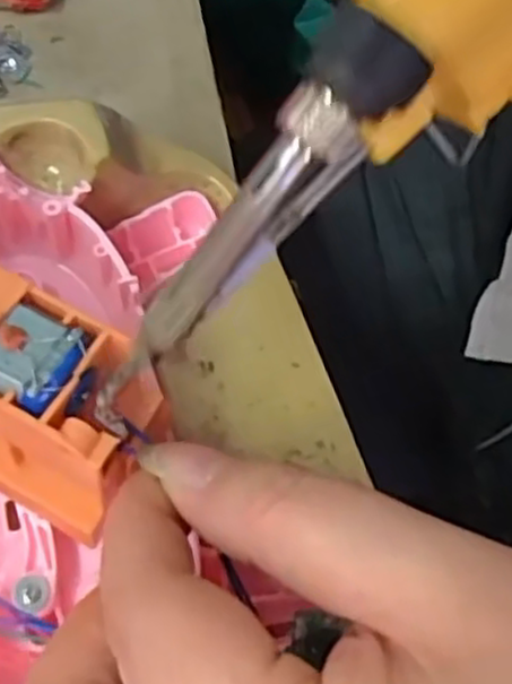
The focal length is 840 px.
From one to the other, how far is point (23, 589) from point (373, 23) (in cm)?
12.7

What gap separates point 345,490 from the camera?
13.9cm

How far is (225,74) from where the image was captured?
0.846 meters

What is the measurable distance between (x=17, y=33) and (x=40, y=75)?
20mm

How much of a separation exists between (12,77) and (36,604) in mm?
184

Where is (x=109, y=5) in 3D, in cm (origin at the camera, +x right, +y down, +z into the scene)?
(-5.6, -12.7, 30.3)

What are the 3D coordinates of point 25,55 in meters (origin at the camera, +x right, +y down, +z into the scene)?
(-0.082, -0.102, 0.285)

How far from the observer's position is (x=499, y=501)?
0.945 feet

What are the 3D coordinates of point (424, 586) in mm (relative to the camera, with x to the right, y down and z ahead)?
(24, 34, 124)

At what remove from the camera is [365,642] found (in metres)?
0.122

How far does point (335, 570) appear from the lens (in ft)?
0.429

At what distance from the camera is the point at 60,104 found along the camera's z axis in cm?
20.3

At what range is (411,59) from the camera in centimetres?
12.9

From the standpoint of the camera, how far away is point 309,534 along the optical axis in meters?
0.134

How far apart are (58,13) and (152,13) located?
0.035 m

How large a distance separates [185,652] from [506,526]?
0.190 meters

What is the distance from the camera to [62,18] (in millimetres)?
296
